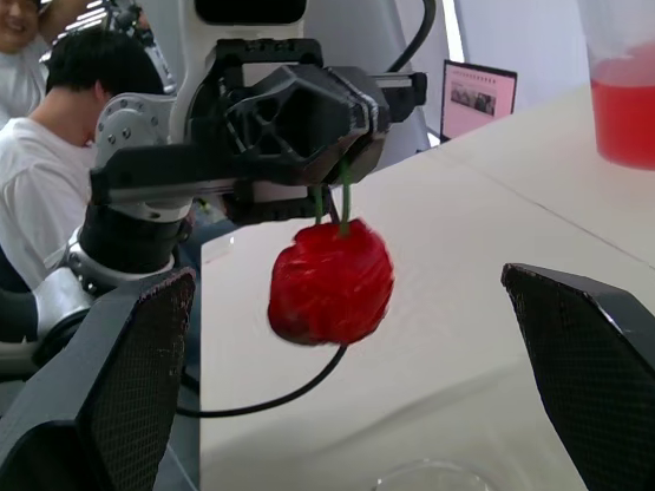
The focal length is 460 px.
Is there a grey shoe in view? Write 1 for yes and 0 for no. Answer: 0
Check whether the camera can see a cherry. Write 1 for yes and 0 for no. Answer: 1
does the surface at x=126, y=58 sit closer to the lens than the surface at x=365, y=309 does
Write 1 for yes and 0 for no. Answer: 0
